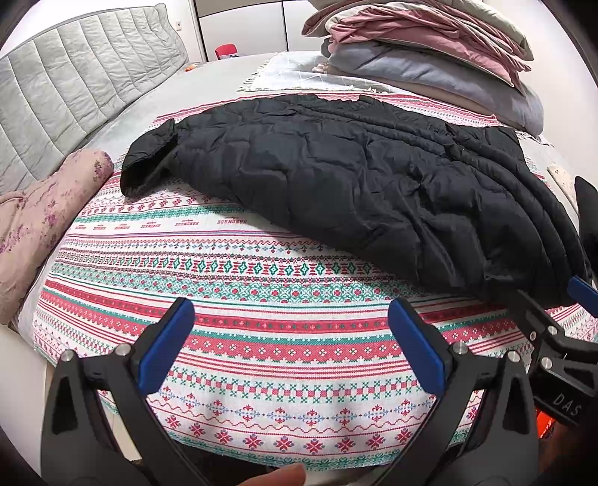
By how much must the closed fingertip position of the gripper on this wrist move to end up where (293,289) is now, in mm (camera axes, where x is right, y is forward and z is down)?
(2, 108, 17)

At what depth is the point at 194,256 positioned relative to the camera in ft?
0.897

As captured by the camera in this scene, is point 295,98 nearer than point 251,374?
No

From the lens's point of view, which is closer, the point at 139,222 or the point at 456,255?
the point at 456,255

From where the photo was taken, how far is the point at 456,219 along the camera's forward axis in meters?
0.180

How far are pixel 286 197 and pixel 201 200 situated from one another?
0.159m

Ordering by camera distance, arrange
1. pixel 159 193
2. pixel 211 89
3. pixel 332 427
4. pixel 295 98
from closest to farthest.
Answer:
pixel 332 427, pixel 159 193, pixel 295 98, pixel 211 89

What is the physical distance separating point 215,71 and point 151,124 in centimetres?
60.3

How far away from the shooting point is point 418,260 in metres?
0.191

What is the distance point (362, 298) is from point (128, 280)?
0.299 metres

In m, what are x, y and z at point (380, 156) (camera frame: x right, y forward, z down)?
(0.105, 0.247, -0.098)

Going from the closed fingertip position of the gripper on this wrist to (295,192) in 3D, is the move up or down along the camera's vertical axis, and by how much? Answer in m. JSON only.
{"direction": "up", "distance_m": 0.084}

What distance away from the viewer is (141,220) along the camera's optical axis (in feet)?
1.060

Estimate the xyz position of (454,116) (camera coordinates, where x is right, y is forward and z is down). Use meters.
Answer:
(0.471, 0.474, -0.357)

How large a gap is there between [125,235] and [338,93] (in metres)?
0.621

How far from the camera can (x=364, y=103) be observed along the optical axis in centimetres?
46.5

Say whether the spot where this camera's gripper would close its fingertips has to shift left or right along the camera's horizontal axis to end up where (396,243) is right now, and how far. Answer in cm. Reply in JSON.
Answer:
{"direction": "right", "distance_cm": 9.6}

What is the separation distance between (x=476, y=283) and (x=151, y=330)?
25.2 cm

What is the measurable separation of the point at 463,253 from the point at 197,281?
287 millimetres

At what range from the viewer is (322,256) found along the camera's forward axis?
26.0 centimetres

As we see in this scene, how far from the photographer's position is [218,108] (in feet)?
1.515

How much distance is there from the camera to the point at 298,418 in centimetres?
16.1

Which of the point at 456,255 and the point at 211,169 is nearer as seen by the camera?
the point at 456,255

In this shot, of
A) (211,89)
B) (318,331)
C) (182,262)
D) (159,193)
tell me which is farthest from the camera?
(211,89)

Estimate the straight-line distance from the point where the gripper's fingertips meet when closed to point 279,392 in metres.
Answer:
0.116

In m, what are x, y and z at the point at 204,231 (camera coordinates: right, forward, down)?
(-0.117, 0.295, -0.010)

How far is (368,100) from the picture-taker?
1.550ft
